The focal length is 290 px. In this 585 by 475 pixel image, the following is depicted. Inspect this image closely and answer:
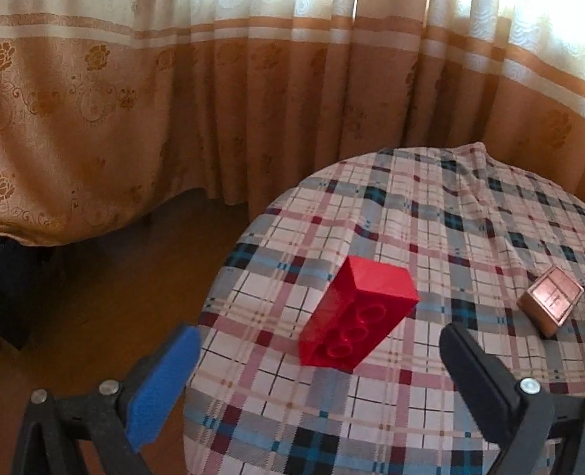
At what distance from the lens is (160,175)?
990 mm

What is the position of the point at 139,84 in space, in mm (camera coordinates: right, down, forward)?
(-513, -499, 762)

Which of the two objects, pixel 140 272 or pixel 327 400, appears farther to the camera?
pixel 140 272

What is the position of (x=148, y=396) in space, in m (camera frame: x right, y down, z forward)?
(-0.042, 0.045, 0.067)

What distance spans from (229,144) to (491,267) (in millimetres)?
911

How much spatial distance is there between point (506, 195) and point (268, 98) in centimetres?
65.2

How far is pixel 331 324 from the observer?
11.7 cm

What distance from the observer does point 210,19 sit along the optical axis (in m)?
0.719

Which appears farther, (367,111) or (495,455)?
(367,111)

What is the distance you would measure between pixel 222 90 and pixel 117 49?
38.9cm

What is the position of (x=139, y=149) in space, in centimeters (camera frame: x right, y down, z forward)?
(-52.7, -29.9, 85.8)

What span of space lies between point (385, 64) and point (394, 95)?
2.52 inches

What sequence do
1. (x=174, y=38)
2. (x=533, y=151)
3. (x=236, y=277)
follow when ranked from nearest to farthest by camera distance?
(x=236, y=277) → (x=533, y=151) → (x=174, y=38)

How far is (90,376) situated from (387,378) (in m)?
0.918

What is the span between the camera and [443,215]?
247 mm

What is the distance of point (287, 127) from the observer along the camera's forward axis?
0.729 m

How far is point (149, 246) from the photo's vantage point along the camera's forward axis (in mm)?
1035

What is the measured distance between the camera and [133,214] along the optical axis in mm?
926

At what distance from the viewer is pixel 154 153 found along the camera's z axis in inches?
36.31

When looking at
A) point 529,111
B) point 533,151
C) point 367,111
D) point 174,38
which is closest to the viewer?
point 529,111

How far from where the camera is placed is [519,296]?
0.173 m

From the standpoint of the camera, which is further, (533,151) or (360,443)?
(533,151)

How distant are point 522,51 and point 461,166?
278 mm
